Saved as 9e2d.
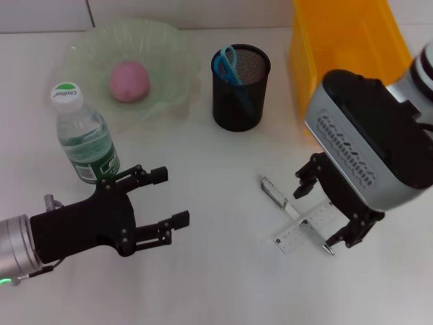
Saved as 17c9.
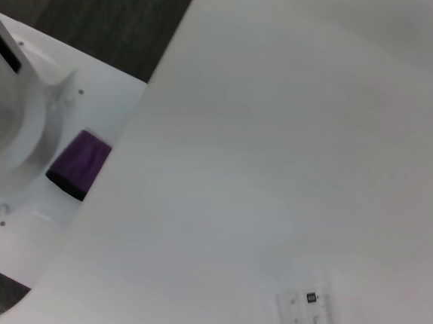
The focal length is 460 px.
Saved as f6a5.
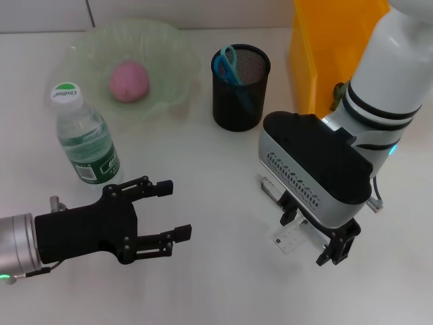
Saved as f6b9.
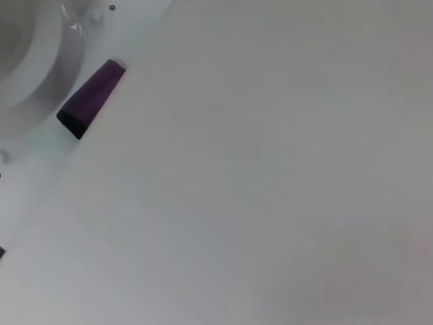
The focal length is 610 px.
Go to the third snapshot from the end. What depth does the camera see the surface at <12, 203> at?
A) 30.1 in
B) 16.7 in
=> A) 30.1 in
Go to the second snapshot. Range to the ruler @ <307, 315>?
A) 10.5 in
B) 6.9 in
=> A) 10.5 in
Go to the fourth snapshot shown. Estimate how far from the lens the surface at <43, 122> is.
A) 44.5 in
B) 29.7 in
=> B) 29.7 in
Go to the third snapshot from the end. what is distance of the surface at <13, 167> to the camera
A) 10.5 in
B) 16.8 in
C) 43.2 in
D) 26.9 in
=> D) 26.9 in
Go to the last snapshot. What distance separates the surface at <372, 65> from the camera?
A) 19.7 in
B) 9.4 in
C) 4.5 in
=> B) 9.4 in
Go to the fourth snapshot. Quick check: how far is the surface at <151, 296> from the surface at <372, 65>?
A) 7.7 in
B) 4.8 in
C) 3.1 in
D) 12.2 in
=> B) 4.8 in
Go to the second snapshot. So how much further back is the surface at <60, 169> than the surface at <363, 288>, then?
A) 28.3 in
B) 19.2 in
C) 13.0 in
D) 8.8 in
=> B) 19.2 in
